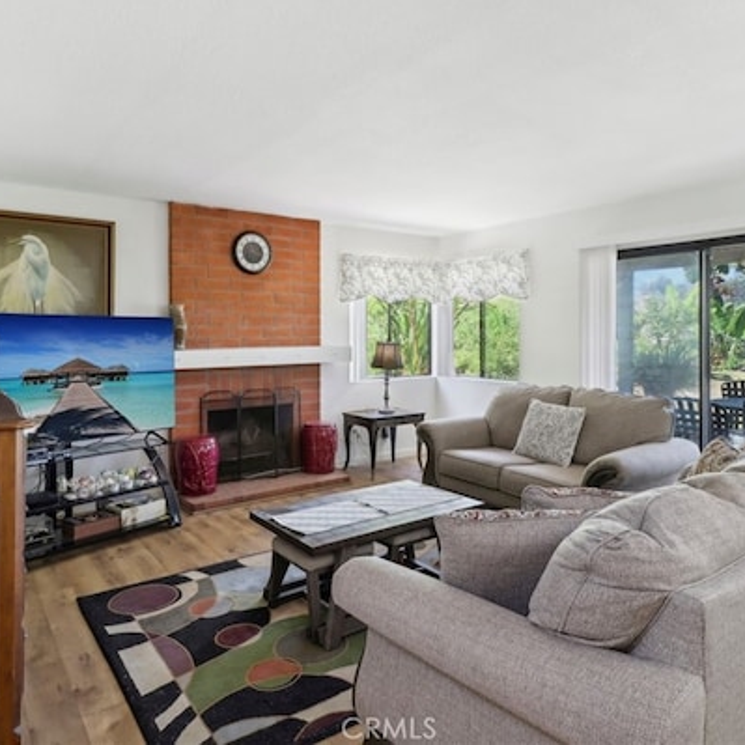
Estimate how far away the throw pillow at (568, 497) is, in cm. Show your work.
Endpoints: (521, 496), (626, 497)
Physical size ≈ 29.4 cm
Size in pixels = sqrt((626 - 521)^2 + (497 - 496)^2) = 105 px
Focal length ≈ 590 px
Distance from the camera = focal length * physical size / size in pixels = 590 * 29.4 / 105 = 165.2 cm
